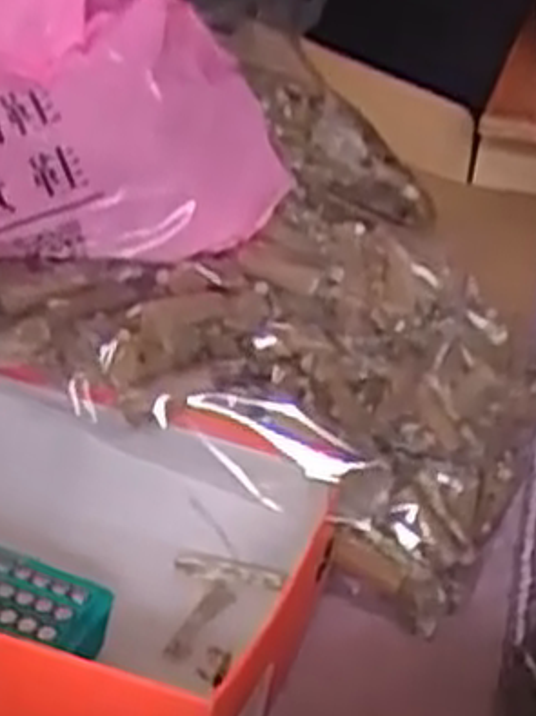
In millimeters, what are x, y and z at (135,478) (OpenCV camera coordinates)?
(-73, 67, 731)

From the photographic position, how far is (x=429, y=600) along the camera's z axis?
73.1cm

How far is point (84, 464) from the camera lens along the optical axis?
73.9 centimetres

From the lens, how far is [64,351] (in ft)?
2.23

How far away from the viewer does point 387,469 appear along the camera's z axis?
0.75m

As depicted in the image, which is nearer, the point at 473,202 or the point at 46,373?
the point at 46,373

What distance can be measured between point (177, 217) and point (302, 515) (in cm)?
17.2

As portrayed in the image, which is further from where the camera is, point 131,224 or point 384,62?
point 384,62

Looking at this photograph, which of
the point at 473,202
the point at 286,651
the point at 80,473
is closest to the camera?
the point at 286,651

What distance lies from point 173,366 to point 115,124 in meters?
0.13

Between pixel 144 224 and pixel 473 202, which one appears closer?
pixel 144 224

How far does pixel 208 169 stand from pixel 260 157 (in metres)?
0.07

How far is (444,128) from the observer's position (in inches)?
49.56

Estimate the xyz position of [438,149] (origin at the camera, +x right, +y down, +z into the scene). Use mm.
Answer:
(155, -189, 1266)

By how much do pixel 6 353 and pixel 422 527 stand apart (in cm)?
25.1

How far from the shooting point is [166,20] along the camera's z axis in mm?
760

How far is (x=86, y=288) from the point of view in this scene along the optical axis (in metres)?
0.74

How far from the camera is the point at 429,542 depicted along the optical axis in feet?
2.46

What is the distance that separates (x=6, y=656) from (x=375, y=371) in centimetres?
28.0

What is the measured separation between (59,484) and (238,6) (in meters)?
0.47

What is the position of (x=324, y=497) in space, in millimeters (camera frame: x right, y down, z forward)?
(29, 73, 697)

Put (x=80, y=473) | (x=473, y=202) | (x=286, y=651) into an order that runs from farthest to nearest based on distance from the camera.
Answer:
(x=473, y=202) → (x=80, y=473) → (x=286, y=651)

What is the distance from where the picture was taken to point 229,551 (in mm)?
735
